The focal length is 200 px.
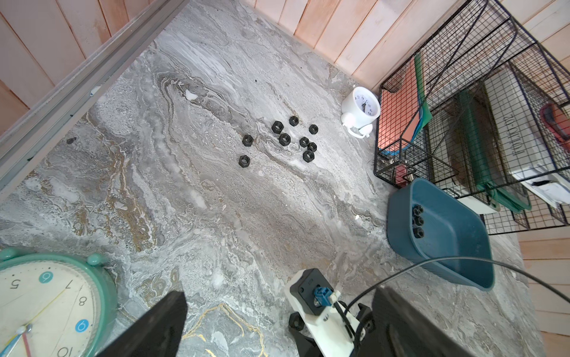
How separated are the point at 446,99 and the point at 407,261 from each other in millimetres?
466

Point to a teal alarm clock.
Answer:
[46,303]

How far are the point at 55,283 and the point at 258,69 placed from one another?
0.434 meters

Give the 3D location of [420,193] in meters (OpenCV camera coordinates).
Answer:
(0.322, 0.024, 0.455)

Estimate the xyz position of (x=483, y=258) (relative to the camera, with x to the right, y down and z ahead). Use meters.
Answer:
(0.446, 0.155, 0.435)

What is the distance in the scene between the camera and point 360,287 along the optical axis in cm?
35.5

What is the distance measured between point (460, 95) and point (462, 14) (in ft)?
0.667

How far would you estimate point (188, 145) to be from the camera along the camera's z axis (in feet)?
1.057

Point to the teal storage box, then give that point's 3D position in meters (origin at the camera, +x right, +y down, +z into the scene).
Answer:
(447, 229), at (0.417, 0.109, 0.494)

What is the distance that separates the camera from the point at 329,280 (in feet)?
1.102

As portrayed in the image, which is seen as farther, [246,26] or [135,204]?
[246,26]

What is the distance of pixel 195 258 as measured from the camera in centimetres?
27.5

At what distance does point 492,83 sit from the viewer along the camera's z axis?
1.590 ft

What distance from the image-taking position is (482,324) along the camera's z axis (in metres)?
0.438

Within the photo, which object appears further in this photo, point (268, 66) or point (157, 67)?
point (268, 66)

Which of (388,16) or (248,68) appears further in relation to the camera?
(388,16)

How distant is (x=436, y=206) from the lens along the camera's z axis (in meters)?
0.473

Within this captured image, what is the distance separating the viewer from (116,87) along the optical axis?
0.311m

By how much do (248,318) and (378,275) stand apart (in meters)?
0.251
